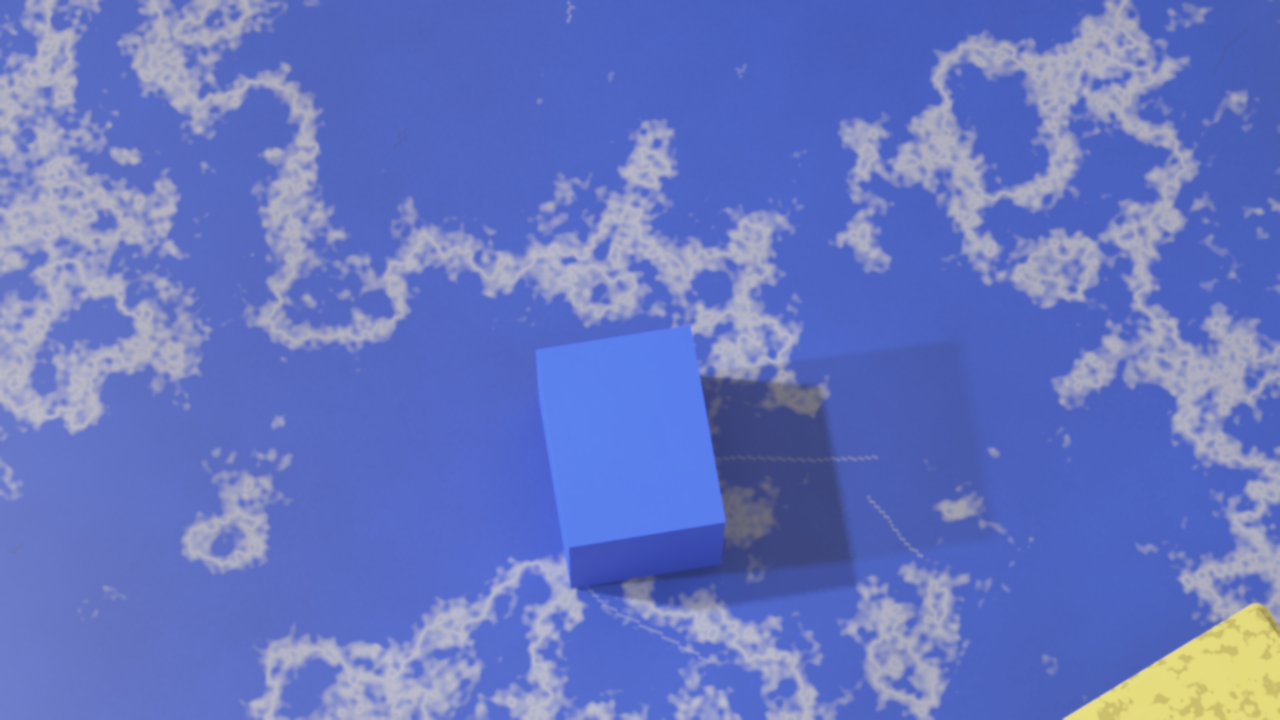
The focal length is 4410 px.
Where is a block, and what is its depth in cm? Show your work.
Pixel: (630, 456)
Endpoints: (551, 469), (711, 443)
Span in the image = √((711 - 551)² + (469 - 443)²) = 162 px
Physical span ≈ 3.6 cm
Depth = focal length · physical span / span in the image = 4410 · 3.6 / 162 = 98.0 cm
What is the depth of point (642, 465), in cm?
97.9
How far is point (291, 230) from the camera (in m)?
1.038
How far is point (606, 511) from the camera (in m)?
0.976
